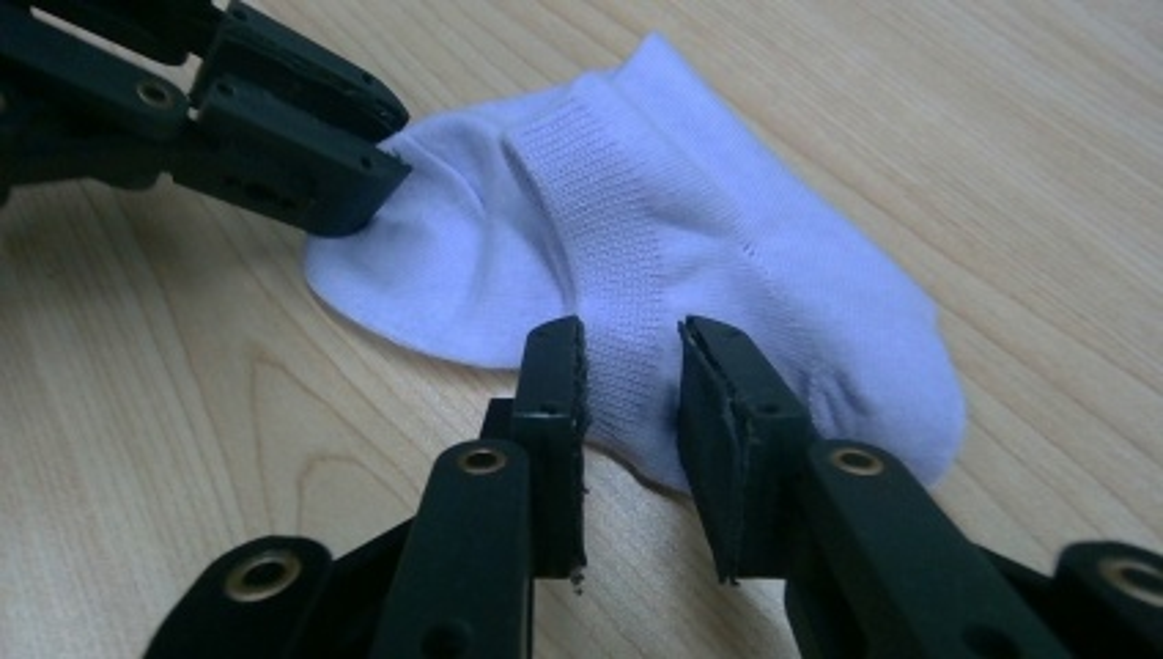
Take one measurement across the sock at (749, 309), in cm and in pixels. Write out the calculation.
Actual size ~ 11.4 cm
Opposite edges: (413, 128), (961, 424)
Size in the image = sqrt((961 - 413)**2 + (424 - 128)**2) = 623 px
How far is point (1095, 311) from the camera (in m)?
0.123
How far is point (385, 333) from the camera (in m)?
0.125
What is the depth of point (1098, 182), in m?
0.139
